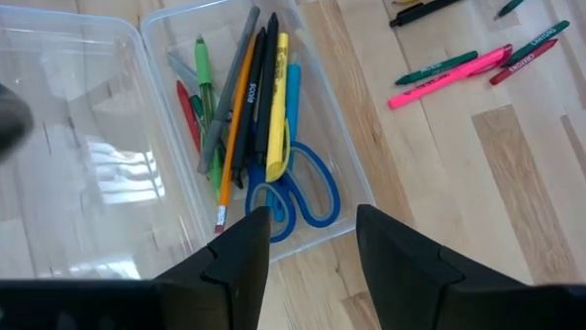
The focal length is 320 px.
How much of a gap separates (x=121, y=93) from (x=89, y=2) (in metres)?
0.09

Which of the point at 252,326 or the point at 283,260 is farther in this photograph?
the point at 283,260

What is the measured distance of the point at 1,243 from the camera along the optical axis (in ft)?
0.79

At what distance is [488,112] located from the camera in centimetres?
30.7

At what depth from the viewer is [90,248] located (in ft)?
0.81

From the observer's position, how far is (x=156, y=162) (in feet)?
0.87

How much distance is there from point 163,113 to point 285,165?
0.12 meters

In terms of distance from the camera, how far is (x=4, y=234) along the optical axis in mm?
242

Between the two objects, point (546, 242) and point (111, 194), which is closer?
point (111, 194)

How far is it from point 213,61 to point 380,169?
0.579 ft

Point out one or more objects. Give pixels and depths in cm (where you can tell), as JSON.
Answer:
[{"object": "wooden counter", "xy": [482, 212], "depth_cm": 29.1}, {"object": "clear supply box", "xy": [315, 133]}]

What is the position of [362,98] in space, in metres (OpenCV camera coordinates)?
(0.063, -0.061, 0.294)

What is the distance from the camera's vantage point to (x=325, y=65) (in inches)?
11.58

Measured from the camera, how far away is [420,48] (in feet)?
1.01

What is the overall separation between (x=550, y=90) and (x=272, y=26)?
0.916 feet

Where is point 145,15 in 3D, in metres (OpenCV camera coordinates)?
(-0.132, -0.133, 0.281)

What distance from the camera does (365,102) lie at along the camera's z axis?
0.964 feet

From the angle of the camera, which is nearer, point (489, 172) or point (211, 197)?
point (211, 197)
